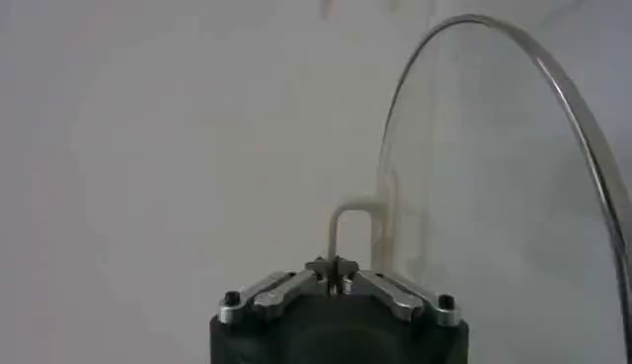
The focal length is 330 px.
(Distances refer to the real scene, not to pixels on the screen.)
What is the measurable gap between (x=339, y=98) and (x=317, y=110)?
0.130 ft

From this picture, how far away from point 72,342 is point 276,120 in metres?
0.522

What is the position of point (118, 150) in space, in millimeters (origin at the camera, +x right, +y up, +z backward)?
(-325, 53, -541)

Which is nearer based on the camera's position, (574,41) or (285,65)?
(574,41)

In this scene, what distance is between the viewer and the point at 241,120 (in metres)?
0.533

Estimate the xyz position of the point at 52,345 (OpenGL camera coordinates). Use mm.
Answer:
(-451, -281, -560)

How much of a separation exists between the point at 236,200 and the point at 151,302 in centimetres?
23.0

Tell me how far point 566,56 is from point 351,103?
0.298 meters

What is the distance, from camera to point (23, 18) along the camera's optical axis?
0.535 meters

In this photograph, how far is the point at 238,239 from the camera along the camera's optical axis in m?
0.542

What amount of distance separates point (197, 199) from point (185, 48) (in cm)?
24.7

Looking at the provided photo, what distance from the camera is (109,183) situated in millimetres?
544

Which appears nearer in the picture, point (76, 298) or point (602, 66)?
point (602, 66)

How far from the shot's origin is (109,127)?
0.539 metres

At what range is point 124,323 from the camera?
556 mm

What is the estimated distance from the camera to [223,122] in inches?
21.02

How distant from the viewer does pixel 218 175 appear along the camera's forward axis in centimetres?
53.8

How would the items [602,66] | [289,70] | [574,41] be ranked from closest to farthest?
[602,66], [574,41], [289,70]

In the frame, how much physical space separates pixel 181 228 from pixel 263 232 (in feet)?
0.454

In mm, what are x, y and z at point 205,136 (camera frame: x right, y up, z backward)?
(-178, 75, -536)

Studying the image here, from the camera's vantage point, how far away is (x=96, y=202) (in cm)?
54.6

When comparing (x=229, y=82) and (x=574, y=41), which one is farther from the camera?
(x=229, y=82)

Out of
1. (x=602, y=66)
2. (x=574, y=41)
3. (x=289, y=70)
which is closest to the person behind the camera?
(x=602, y=66)
